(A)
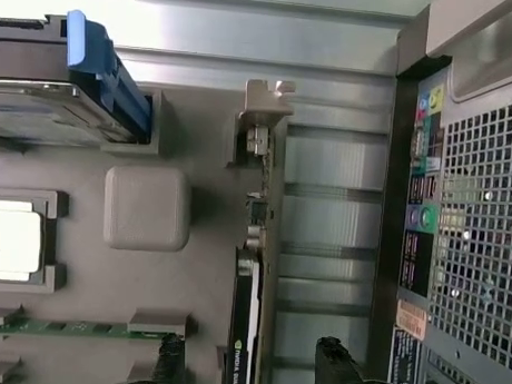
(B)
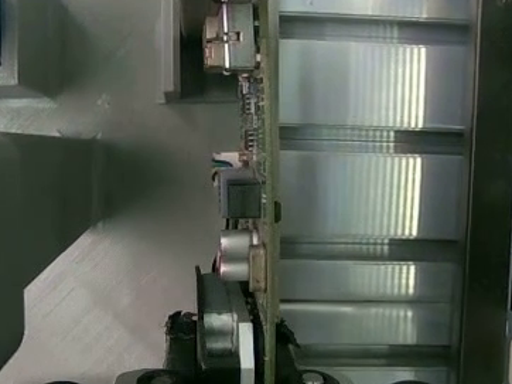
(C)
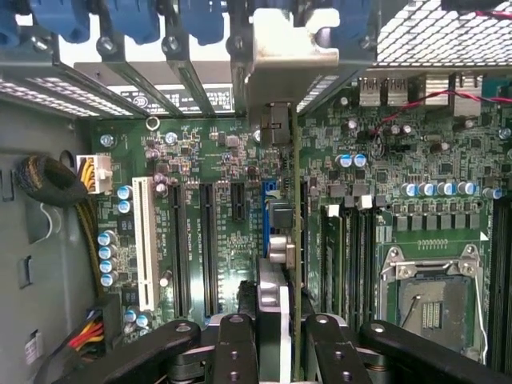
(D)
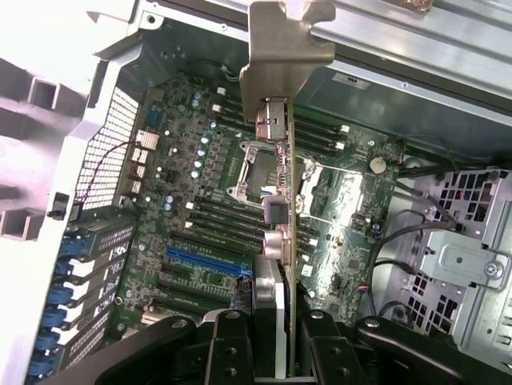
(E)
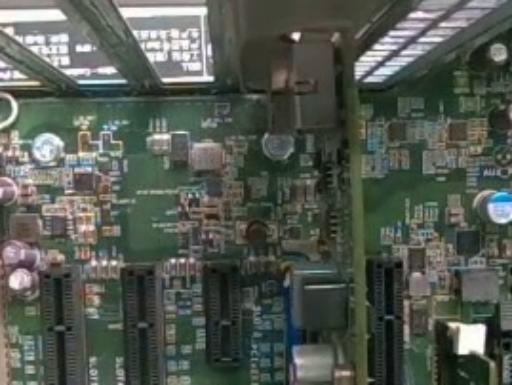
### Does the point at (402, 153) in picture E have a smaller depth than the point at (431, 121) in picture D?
Yes.

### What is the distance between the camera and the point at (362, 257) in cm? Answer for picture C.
21.8 centimetres.

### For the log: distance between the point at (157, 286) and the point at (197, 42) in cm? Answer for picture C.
16.1 centimetres.

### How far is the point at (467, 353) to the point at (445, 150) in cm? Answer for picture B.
7.1 centimetres.

